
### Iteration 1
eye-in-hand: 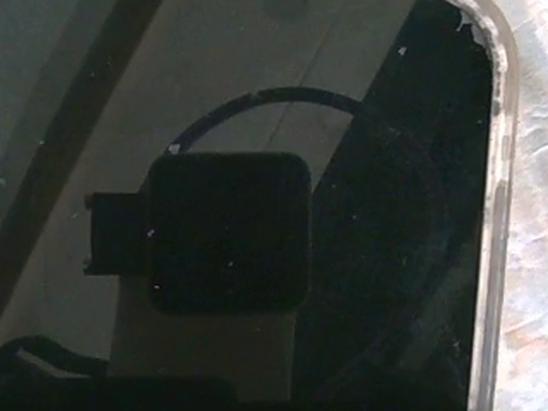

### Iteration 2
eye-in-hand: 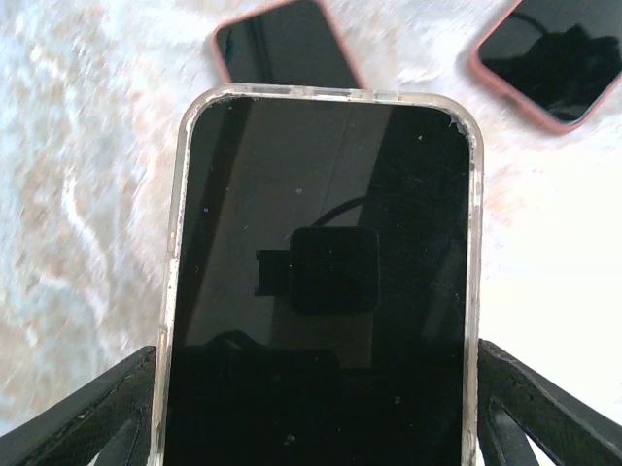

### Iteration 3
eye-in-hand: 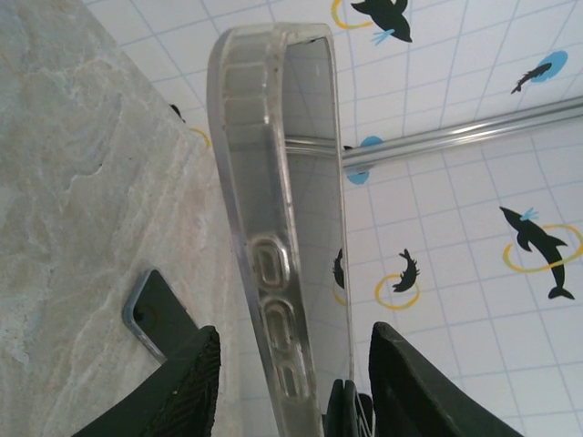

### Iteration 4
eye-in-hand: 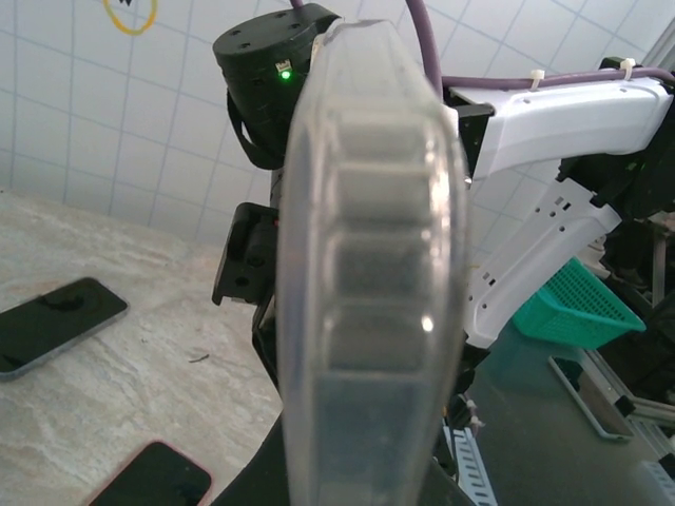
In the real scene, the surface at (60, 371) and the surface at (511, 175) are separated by 72.7 centimeters, point to point.
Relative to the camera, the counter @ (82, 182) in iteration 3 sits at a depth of 33.8 centimeters.
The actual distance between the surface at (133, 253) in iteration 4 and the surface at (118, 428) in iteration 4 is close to 27.4 centimeters.
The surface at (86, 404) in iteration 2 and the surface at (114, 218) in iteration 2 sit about 17.5 centimeters from each other.
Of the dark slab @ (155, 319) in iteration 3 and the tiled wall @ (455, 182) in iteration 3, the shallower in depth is the dark slab.
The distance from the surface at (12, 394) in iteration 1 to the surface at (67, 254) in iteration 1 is 2.0 centimeters.
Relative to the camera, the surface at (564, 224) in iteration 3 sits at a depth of 63.8 centimeters.
